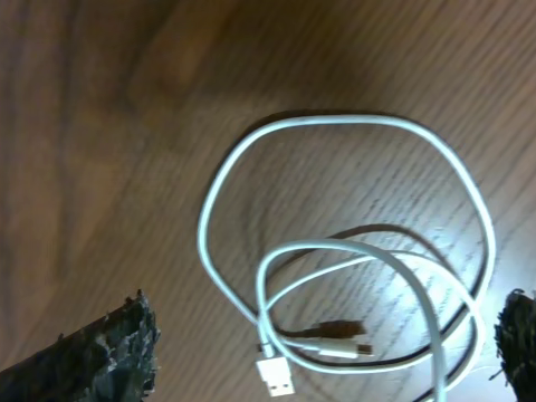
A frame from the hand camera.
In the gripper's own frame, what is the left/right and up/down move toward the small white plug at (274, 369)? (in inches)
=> 0.9 inches to the left; 2.9 inches down.
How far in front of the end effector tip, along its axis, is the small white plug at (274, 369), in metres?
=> 0.052 metres.
